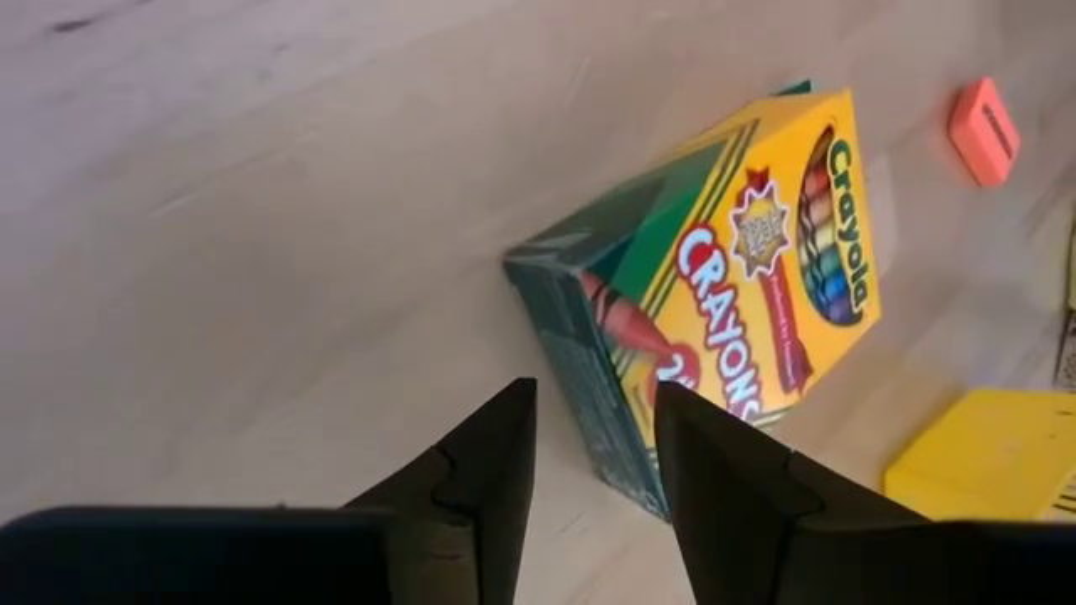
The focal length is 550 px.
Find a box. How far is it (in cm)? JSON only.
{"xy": [696, 284], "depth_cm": 12.1}
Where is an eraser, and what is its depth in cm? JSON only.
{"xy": [984, 135], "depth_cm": 22.8}
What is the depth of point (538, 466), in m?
0.141
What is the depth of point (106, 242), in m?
0.086
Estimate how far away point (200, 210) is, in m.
0.092
